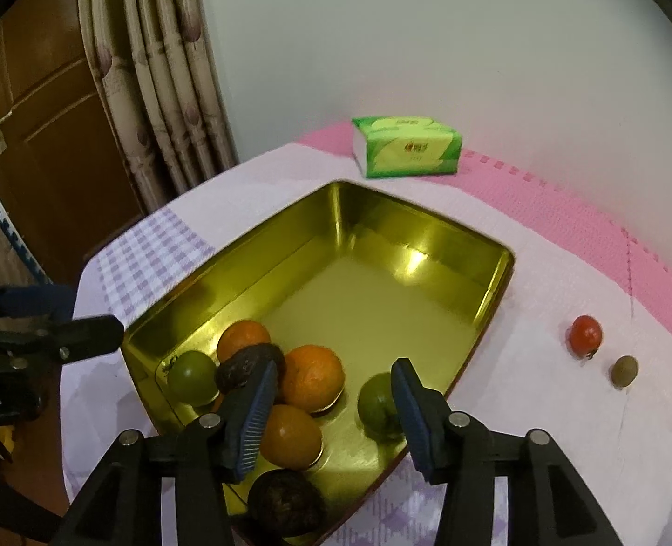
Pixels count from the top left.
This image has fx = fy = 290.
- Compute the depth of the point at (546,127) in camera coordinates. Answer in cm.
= 29.2
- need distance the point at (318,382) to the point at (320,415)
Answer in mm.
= 31
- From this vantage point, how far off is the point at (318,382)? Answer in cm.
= 14.4
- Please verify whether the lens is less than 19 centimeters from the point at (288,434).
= Yes
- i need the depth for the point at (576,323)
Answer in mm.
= 161
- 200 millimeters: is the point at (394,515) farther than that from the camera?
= No
